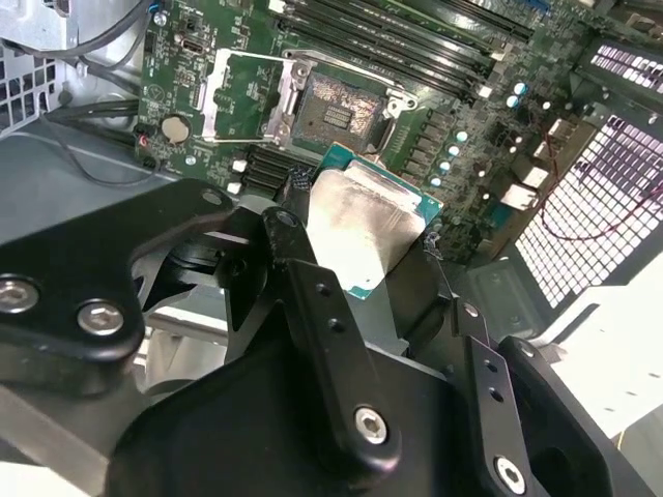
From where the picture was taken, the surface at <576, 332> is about 24.8 centimetres away.
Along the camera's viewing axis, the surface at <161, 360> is 42.1 centimetres out.
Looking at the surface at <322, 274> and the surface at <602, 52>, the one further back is the surface at <602, 52>.
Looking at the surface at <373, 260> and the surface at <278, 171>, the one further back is the surface at <278, 171>.
